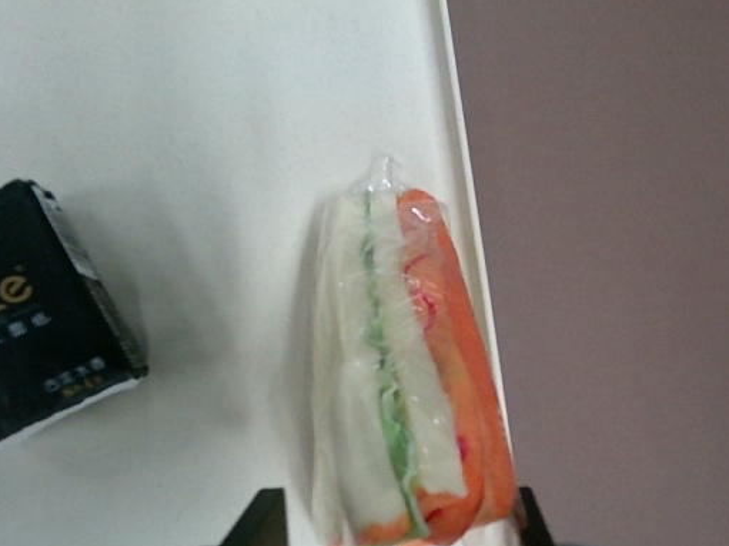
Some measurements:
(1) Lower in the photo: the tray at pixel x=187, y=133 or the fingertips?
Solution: the fingertips
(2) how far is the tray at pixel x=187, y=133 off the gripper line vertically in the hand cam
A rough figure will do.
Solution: 117 mm up
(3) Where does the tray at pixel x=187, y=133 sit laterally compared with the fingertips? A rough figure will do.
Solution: 88 mm to the left
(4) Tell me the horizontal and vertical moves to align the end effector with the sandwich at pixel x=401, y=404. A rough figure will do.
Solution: 1 mm to the right and 33 mm up
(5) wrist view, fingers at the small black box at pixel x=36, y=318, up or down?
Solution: up
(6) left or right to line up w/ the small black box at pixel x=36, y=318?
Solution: left
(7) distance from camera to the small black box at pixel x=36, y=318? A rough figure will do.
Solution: 173 mm
